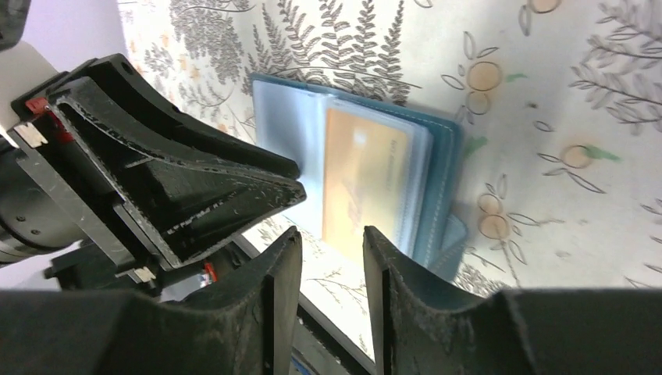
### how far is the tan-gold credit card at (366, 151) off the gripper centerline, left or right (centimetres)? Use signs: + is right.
1.7

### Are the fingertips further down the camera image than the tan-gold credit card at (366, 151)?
yes

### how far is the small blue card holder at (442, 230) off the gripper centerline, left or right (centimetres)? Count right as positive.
5.1

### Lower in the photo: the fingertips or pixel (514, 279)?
pixel (514, 279)

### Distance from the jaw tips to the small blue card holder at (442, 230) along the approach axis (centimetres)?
0.5

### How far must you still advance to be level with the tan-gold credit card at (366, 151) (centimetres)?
4.1

